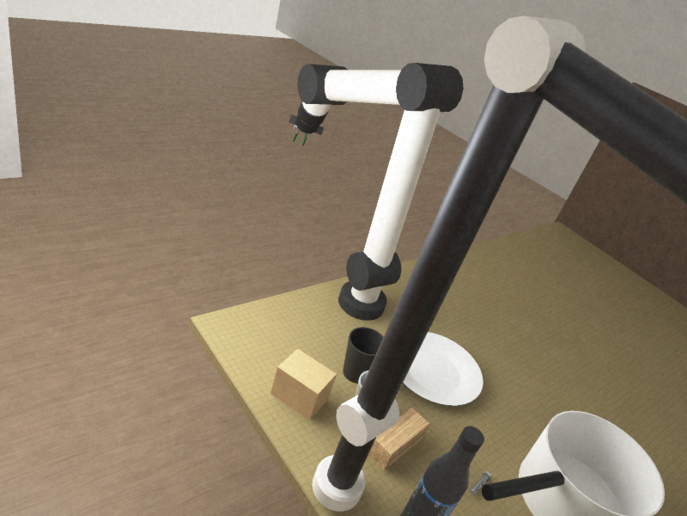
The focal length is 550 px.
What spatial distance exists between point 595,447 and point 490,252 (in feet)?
2.326

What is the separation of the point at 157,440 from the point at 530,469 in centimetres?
107.3

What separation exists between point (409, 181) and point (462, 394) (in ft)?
1.438

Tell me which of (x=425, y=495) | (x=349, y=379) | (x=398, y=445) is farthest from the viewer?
(x=349, y=379)

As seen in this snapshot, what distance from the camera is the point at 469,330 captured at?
128.8cm

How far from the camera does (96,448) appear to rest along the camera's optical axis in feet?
4.926

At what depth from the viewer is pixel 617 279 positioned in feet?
5.516

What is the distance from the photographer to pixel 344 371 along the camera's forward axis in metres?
1.065

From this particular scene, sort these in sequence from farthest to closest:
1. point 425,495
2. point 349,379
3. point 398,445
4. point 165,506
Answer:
point 165,506
point 349,379
point 398,445
point 425,495

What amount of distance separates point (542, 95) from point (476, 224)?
0.462 feet

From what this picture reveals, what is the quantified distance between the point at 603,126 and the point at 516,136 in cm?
8.4

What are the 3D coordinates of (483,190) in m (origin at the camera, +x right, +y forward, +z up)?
(0.137, 0.531, 0.066)

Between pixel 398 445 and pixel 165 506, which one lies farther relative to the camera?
pixel 165 506

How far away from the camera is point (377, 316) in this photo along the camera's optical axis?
1.223 metres

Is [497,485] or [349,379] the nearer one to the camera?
[497,485]

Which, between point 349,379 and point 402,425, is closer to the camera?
point 402,425

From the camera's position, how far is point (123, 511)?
4.546ft

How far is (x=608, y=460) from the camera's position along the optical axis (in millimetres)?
1005

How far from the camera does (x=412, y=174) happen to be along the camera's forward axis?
1.049 meters

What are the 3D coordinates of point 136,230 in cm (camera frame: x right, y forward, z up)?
(-88.5, 232.8, 11.9)

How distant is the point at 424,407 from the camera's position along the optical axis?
1.057 meters

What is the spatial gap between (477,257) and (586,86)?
45.94 inches

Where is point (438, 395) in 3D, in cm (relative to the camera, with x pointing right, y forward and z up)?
(18.8, 108.0, -27.1)
